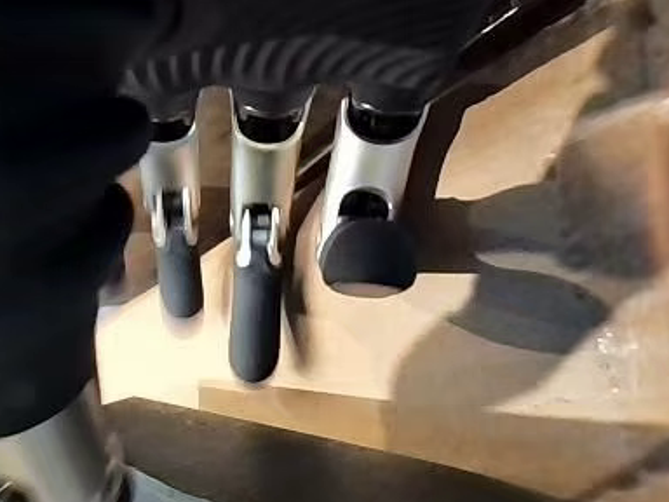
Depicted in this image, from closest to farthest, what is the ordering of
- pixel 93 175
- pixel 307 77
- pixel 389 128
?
pixel 93 175 < pixel 307 77 < pixel 389 128

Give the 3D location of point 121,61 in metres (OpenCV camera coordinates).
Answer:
(-0.023, -0.020, 0.058)

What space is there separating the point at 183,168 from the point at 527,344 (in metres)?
0.101

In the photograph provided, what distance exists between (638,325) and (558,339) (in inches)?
0.64

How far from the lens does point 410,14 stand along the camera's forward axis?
0.078 meters

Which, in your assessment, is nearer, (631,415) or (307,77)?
(307,77)

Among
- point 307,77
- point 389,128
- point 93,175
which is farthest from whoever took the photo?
point 389,128

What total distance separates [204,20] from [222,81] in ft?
0.079

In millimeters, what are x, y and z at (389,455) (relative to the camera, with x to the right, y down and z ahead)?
(15, 57, 154)

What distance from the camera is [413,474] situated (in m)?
0.139

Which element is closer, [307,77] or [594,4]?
[307,77]

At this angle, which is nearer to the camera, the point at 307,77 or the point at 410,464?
the point at 307,77

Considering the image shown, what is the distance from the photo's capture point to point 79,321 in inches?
2.92

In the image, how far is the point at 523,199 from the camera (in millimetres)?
147

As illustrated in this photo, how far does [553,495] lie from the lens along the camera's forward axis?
13.6 cm

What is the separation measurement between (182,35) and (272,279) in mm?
120

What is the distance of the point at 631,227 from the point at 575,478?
0.058 meters

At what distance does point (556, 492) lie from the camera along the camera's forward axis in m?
0.139

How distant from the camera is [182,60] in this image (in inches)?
3.04

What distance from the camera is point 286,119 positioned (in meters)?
0.136

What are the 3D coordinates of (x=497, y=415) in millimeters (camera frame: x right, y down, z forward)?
(41, 43, 148)

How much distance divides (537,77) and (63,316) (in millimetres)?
121

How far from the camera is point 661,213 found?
0.129 m
